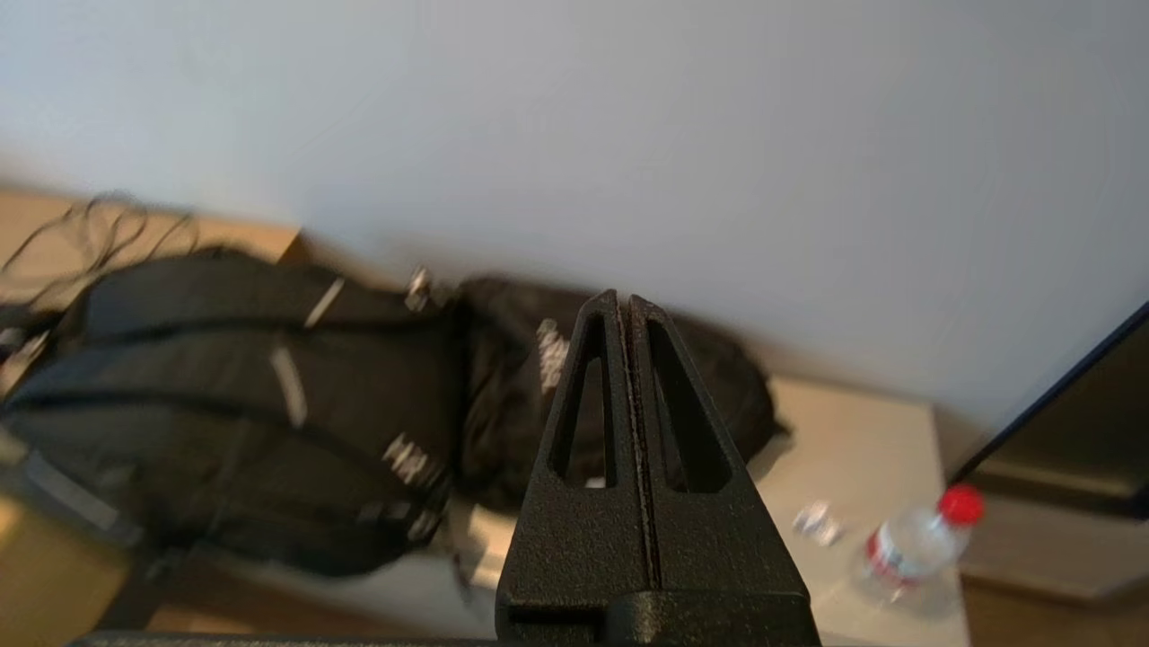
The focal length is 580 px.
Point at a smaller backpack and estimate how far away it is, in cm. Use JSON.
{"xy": [516, 313], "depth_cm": 72.2}
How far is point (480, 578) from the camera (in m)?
0.656
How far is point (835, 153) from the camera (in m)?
0.544
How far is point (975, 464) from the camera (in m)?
0.878
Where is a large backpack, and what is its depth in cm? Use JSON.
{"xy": [233, 407], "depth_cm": 52.9}
